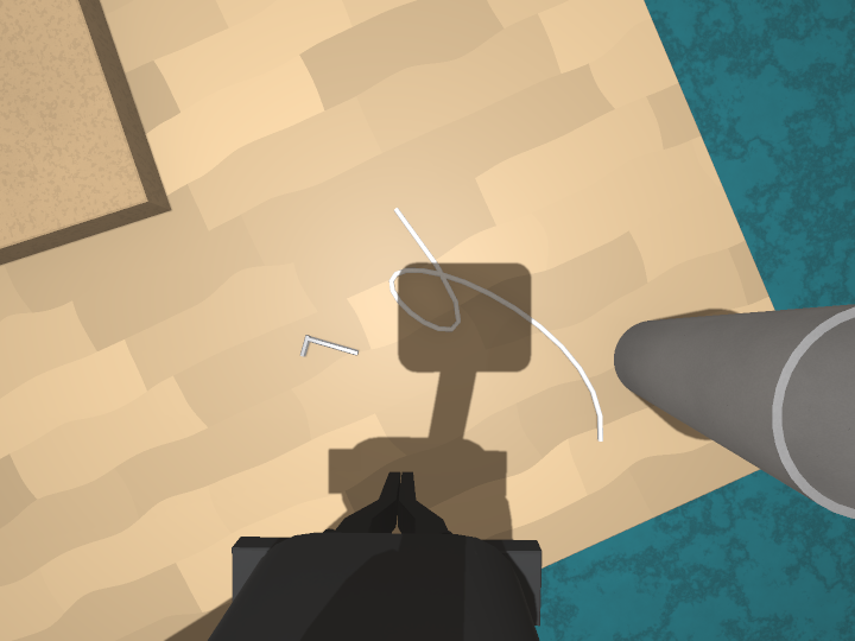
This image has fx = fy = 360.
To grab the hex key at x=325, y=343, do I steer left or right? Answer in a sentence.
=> In the photo, the hex key at x=325, y=343 is found to the left of the gripper.
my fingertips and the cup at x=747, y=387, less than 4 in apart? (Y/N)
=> N
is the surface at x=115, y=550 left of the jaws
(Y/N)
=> Y
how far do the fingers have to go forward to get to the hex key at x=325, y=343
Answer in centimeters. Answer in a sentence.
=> Moving straight along its axis, the tool tip reaches the level of the hex key at x=325, y=343 after 5.5 cm.
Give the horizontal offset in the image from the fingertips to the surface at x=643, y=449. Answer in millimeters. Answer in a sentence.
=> The side-to-side move that centers the gripper on the surface at x=643, y=449 is 148 mm to the right.
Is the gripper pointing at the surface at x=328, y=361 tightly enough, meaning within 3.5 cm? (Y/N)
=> N
